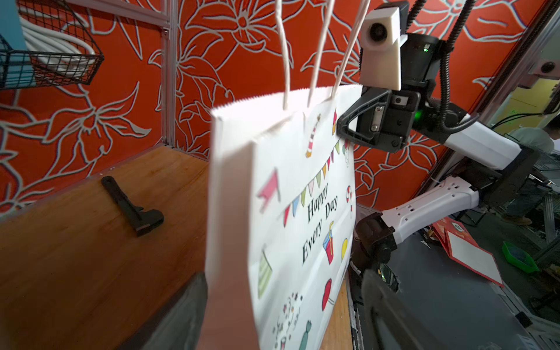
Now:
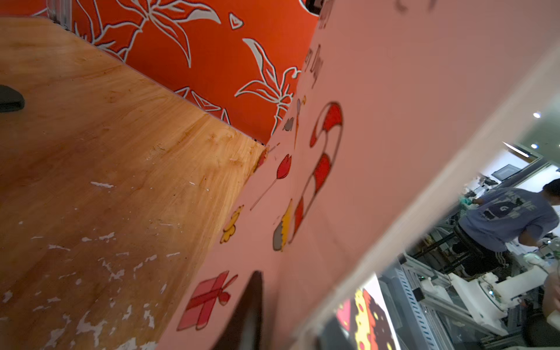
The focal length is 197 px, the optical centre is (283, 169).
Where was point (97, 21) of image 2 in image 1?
[189, 135]
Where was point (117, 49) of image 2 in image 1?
[202, 150]
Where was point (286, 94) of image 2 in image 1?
hidden
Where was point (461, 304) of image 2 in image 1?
out of view
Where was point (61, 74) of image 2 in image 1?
[177, 186]
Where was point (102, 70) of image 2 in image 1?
[198, 173]
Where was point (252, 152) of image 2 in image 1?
hidden
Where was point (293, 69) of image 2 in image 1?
hidden
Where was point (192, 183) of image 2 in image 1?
hidden
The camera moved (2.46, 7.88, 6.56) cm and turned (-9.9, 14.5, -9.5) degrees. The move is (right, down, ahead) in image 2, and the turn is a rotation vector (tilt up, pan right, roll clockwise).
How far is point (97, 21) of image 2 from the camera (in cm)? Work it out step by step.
Match in image 1: (189, 135)
Lens distortion: small, but non-square pixels can throw off triangulation
Depth ≈ 58.7 cm
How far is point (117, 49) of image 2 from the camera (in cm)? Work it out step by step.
Match in image 1: (202, 150)
Lens distortion: small, but non-square pixels can throw off triangulation
Depth ≈ 62.3 cm
